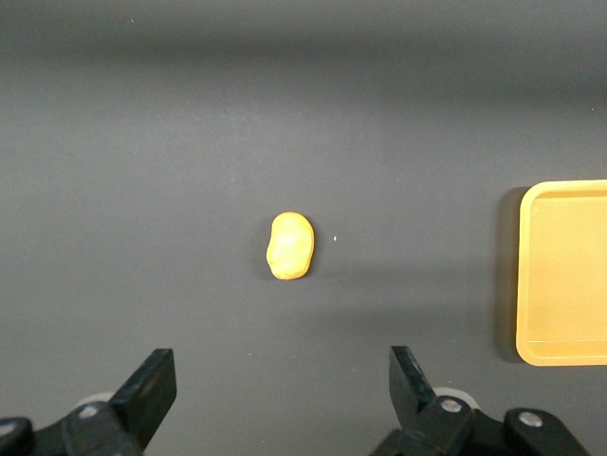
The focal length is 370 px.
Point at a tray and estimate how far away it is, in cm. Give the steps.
Location: (569, 276)
Edges: (561, 181), (561, 365)
Apparent size = 365 - 181 = 184 px
True size ≈ 26.1 cm
Distance from the camera = focal length × true size / apparent size = 370 × 26.1 / 184 = 52.5 cm
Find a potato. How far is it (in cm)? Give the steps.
Location: (289, 246)
Edges: (285, 279), (298, 213)
Apparent size = √((298 - 285)² + (279 - 213)²) = 67 px
True size ≈ 9.2 cm
Distance from the camera = focal length × true size / apparent size = 370 × 9.2 / 67 = 50.8 cm
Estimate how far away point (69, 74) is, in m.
0.524
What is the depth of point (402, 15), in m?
0.507
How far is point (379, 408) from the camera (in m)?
0.562
